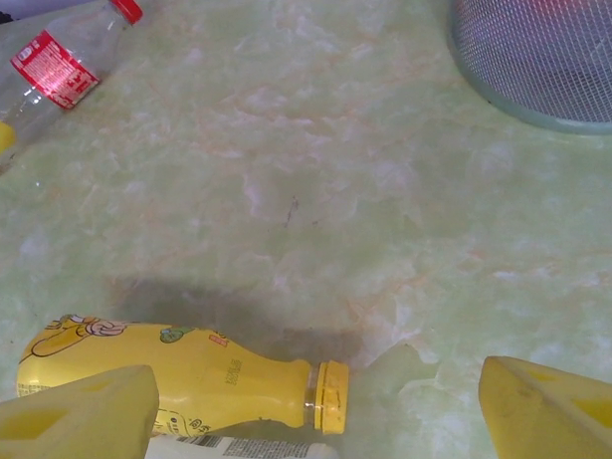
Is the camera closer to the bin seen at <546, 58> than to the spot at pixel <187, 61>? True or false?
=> True
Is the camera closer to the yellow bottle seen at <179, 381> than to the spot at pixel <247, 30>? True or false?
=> True
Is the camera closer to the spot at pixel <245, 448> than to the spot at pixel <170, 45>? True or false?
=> True
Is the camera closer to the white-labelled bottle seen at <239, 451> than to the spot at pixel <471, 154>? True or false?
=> True
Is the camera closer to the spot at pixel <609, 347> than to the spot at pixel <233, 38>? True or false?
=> True
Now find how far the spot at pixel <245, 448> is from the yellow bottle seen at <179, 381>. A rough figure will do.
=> 0.06 m
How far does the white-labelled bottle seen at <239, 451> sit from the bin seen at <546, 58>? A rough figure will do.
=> 0.30 m
